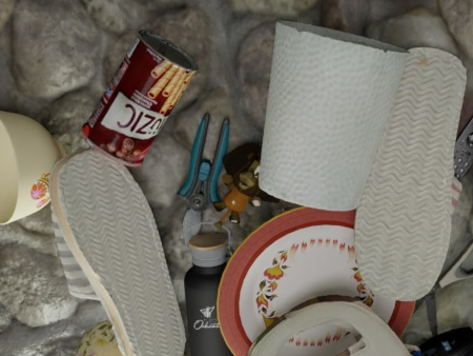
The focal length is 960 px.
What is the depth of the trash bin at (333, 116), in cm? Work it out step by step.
Edge pixels: (345, 33), (301, 206)
Real size across the line of sight ~ 17.7 cm
Apparent size = sqrt((345 - 301)**2 + (206 - 33)**2) = 179 px
Distance = focal length * real size / apparent size = 960 * 17.7 / 179 = 94.9 cm
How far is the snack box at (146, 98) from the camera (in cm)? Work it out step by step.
Edge pixels: (173, 43), (108, 155)
Real size across the line of sight ~ 13.2 cm
Apparent size = sqrt((173 - 108)**2 + (155 - 43)**2) = 129 px
Distance = focal length * real size / apparent size = 960 * 13.2 / 129 = 98.2 cm
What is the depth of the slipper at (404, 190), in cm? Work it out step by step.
Edge pixels: (434, 49), (390, 299)
Real size across the line of sight ~ 26.9 cm
Apparent size = sqrt((434 - 390)**2 + (299 - 49)**2) = 254 px
Distance = focal length * real size / apparent size = 960 * 26.9 / 254 = 101.7 cm
